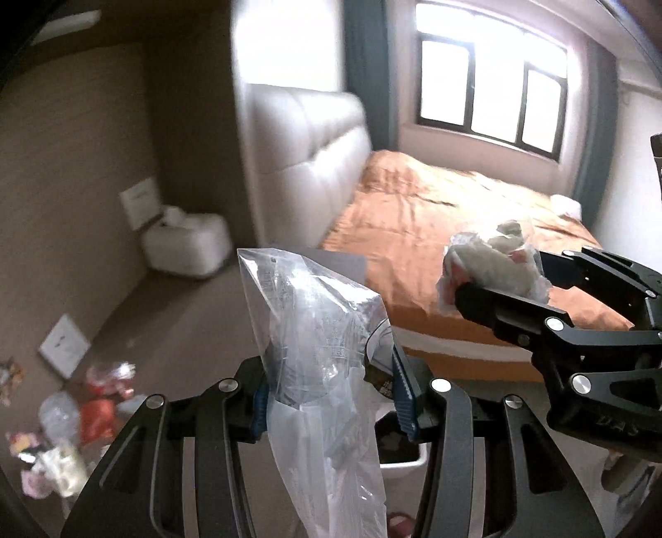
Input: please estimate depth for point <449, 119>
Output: 185.5 centimeters.
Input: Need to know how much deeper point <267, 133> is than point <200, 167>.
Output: 17.1 centimeters.
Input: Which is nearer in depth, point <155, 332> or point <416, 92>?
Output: Point <155, 332>.
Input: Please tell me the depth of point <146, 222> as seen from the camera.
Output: 41.0 centimeters.
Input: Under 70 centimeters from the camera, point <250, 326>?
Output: Yes.
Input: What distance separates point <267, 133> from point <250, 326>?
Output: 48.9 centimeters.
